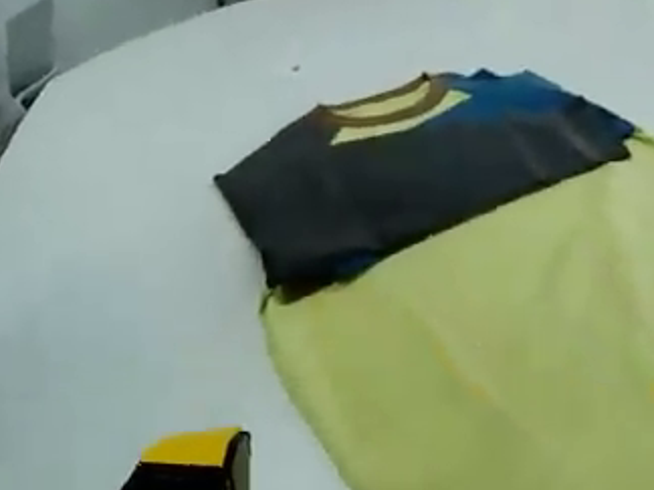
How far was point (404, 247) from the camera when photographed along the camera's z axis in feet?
0.825

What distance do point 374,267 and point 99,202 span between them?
0.277 m

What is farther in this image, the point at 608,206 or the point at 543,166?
the point at 543,166

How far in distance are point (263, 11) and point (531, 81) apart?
0.624 metres

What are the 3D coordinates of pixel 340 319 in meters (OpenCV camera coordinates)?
(0.006, 0.039, 0.225)

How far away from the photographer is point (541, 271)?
8.66 inches

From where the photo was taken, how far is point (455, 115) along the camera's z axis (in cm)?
34.7

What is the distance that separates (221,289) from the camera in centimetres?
25.9

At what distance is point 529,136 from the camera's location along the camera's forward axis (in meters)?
0.308

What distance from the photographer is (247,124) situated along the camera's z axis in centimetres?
41.0

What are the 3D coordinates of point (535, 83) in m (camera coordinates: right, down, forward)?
(0.206, -0.168, 0.378)

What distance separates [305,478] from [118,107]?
548mm

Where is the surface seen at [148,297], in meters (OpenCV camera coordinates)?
(-0.121, 0.034, 0.267)

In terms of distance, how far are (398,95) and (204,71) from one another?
31.4 centimetres

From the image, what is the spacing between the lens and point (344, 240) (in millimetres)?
256

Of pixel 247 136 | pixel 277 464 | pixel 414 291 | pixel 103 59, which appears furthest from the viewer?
pixel 103 59

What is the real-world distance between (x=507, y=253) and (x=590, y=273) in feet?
0.168

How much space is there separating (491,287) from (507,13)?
1.951 ft

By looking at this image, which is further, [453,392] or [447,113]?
[447,113]

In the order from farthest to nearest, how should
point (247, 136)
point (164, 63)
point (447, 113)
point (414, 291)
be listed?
point (164, 63), point (247, 136), point (447, 113), point (414, 291)

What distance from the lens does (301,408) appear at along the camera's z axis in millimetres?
195

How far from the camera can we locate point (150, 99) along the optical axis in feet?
1.719

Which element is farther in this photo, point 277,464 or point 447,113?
point 447,113
